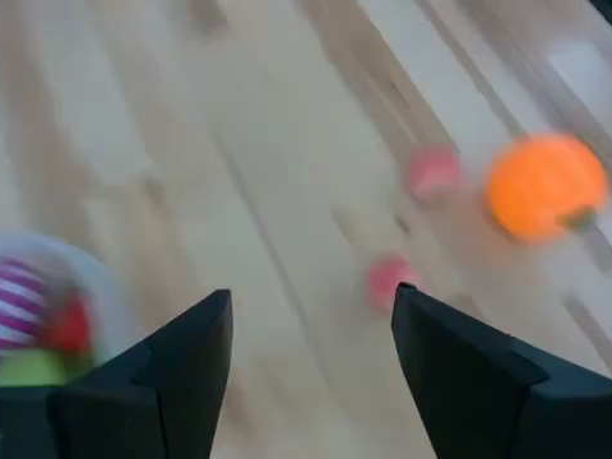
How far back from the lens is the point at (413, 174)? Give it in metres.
~0.242 m
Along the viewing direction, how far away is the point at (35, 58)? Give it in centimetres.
~27.8 cm
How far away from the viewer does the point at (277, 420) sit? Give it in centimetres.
~21.0 cm
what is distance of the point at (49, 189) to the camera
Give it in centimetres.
~24.7 cm
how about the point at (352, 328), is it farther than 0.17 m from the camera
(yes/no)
Yes
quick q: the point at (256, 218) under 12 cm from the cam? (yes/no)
No
